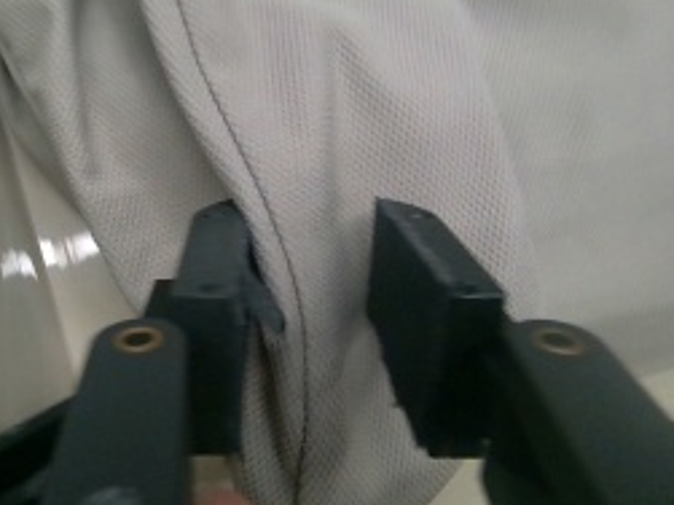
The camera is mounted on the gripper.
<question>Say the depth of the spot at pixel (524, 14). Tell me briefly.</question>
<answer>I'd estimate 134 mm.</answer>
<question>What depth does the camera see the cloth near (430, 122) at? Tell me briefly.</question>
<answer>Roughly 103 mm from the viewpoint.</answer>
<question>Ranking the spot at pixel (567, 240) and the spot at pixel (181, 181) by distance from the camera, which comes out farther? Tell me briefly.</question>
<answer>The spot at pixel (567, 240) is farther.</answer>
